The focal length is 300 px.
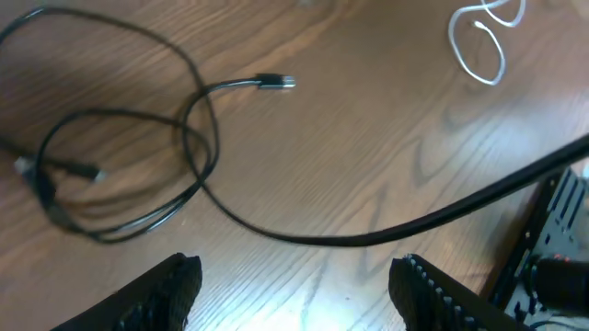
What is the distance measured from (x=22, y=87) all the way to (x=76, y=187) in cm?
9.2

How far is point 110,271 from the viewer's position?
0.791 ft

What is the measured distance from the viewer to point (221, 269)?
0.273 meters

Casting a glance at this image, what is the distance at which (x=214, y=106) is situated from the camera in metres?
0.297

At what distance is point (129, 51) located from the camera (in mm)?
276

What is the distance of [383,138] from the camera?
366 mm

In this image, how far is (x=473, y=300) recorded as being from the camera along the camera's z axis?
0.213 ft

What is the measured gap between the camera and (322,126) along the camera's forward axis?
33.8 centimetres

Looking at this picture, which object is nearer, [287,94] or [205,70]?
[205,70]

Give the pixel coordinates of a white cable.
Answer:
[502, 62]

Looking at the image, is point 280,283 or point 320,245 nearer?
point 280,283

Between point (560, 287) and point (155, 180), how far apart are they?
0.463 meters

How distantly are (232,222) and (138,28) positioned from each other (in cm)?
20.6

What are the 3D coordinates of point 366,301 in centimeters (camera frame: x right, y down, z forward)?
(7.5, 14.6, 32.0)

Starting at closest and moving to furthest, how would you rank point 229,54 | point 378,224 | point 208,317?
point 208,317
point 229,54
point 378,224

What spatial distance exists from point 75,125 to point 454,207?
42.4cm

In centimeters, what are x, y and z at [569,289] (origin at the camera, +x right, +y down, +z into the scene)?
(31.4, 14.2, 34.2)

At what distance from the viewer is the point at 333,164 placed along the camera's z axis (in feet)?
1.098
